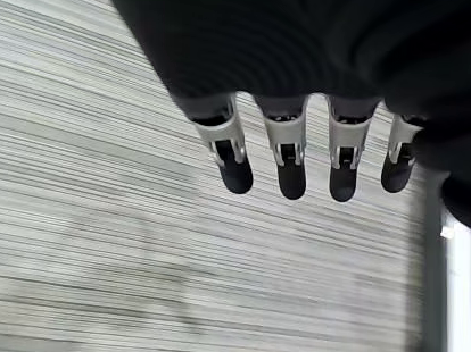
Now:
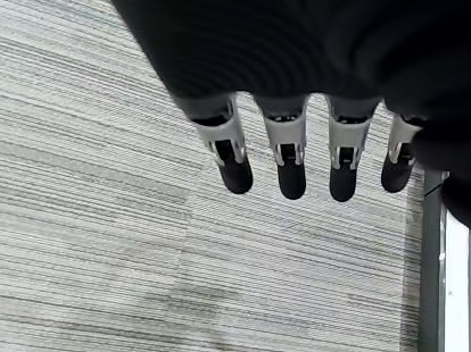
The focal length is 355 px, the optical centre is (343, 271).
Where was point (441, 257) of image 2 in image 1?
[450, 238]
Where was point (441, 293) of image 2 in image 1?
[445, 272]
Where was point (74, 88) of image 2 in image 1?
[69, 55]
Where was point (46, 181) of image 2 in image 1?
[47, 156]
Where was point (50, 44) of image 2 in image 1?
[39, 6]
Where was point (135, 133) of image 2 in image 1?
[138, 106]
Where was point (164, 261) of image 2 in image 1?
[174, 242]
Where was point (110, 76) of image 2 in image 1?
[109, 43]
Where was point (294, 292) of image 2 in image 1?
[303, 272]
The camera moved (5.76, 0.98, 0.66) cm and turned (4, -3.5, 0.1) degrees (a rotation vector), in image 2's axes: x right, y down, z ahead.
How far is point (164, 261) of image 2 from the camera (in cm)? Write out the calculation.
In image 1: (174, 242)
Lens distortion: small
With the camera's turn undone = (174, 242) rotated by (-4, 3.5, -0.1) degrees = (200, 268)
Disparity in x = 200 - 164 = 36 px
Pixels from centre = 200 - 343 = -143 px
Depth = (focal length * move right - pixels from centre * move ahead) / disparity = (355 * 5.76 - (-143) * 0.66) / 36 = (2044.8 - (-94.38)) / 36 = 2139.18 / 36 = 59.4 cm
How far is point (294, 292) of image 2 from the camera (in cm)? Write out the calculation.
In image 1: (303, 272)
Lens distortion: small
With the camera's turn undone = (303, 272) rotated by (-4, 3.5, -0.1) degrees = (325, 297)
Disparity in x = 325 - 294 = 31 px
Pixels from centre = 325 - 343 = -18 px
Depth = (focal length * move right - pixels from centre * move ahead) / disparity = (355 * 5.76 - (-18) * 0.66) / 31 = (2044.8 - (-11.88)) / 31 = 2056.68 / 31 = 66.3 cm
